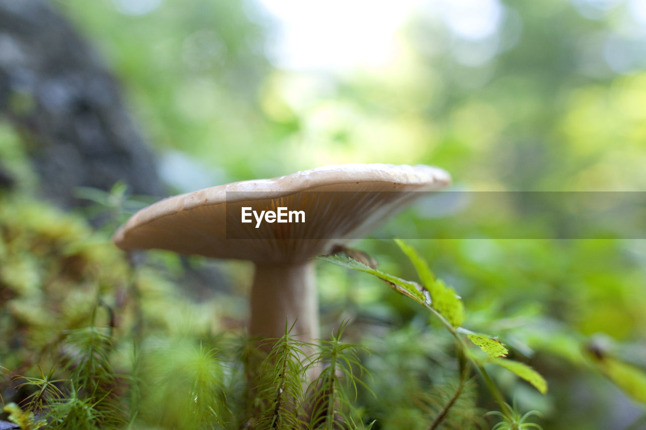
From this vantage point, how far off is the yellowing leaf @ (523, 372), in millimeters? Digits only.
93
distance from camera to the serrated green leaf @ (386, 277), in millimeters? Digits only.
90
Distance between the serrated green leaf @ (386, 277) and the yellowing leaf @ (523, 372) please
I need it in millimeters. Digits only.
39
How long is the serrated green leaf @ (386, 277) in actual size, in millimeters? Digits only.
27
